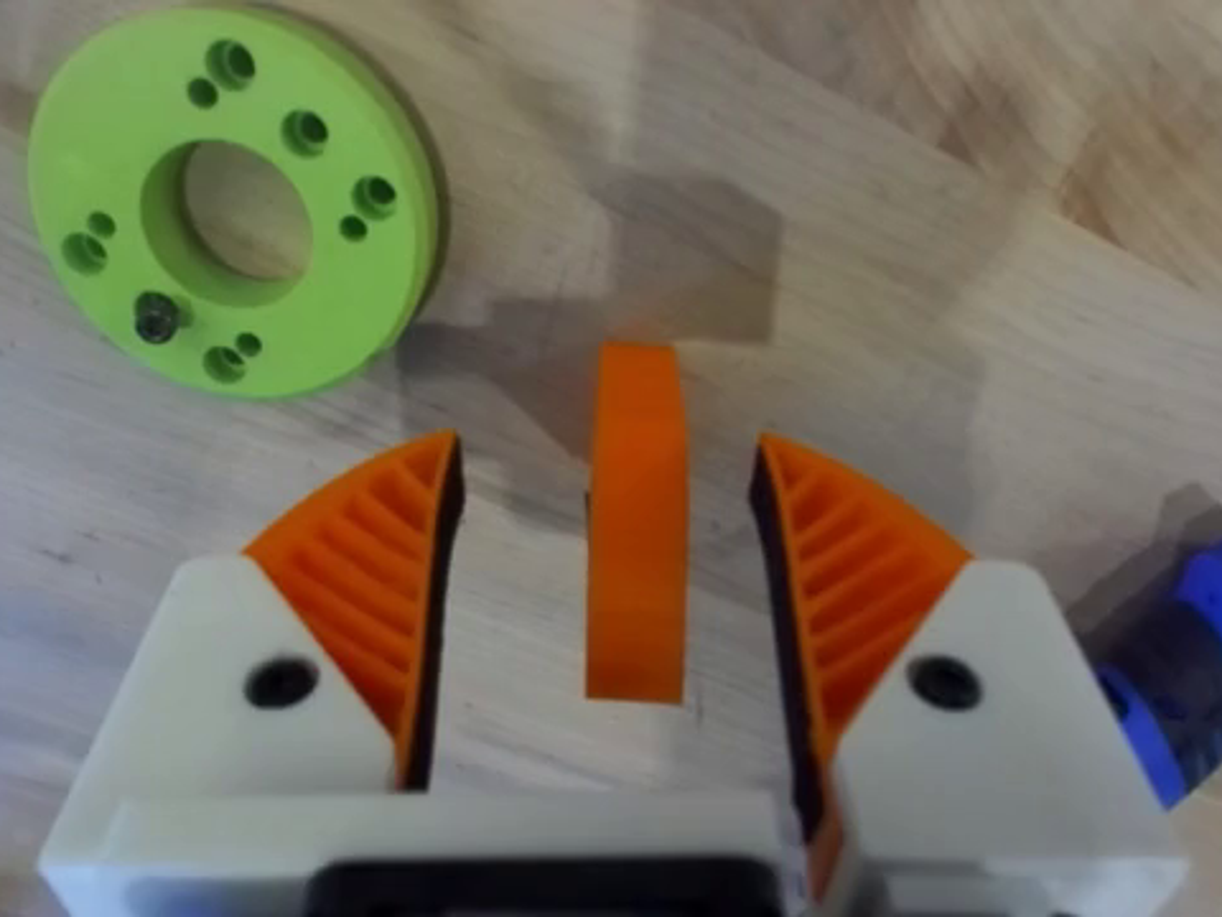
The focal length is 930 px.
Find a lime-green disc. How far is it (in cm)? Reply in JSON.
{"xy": [189, 77], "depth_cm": 19.7}
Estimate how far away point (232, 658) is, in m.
0.121
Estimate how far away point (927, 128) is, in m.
0.222
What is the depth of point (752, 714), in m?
0.312
